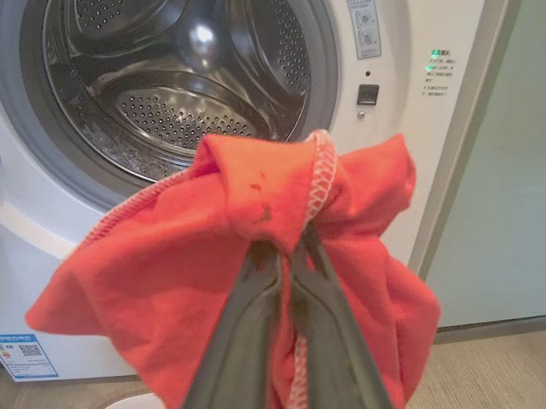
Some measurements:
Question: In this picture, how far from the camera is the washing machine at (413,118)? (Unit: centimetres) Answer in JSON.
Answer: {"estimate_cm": 36.6}

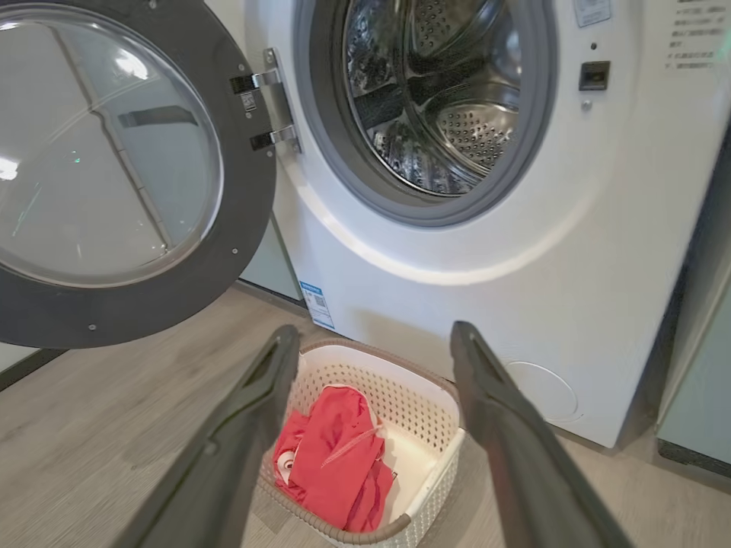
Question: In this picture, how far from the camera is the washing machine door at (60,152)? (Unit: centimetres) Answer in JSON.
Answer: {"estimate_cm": 41.3}

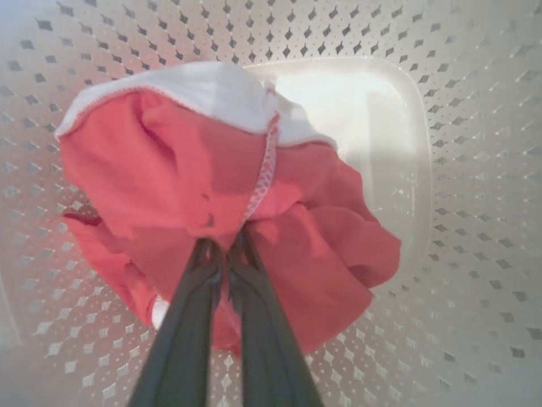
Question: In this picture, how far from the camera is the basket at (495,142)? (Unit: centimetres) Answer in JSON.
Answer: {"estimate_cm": 15.3}

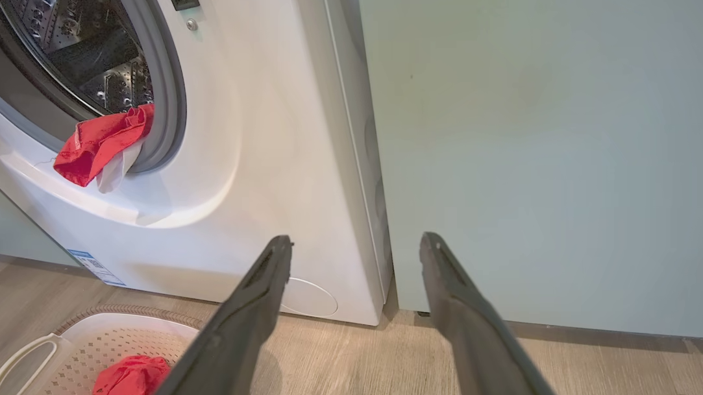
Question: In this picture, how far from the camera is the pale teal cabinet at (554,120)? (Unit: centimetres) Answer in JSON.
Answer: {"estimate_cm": 22.1}

